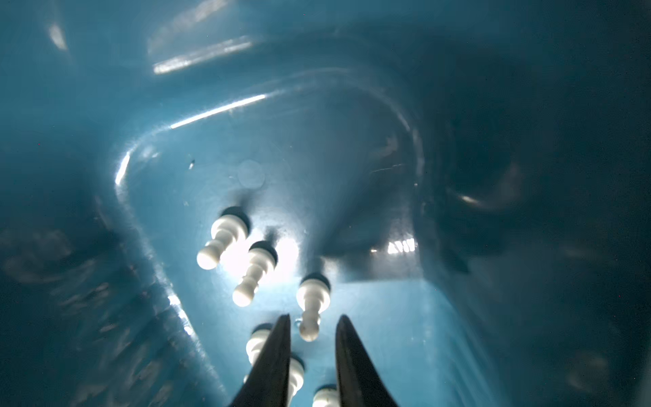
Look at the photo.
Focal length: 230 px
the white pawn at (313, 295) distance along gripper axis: 1.5 centimetres.
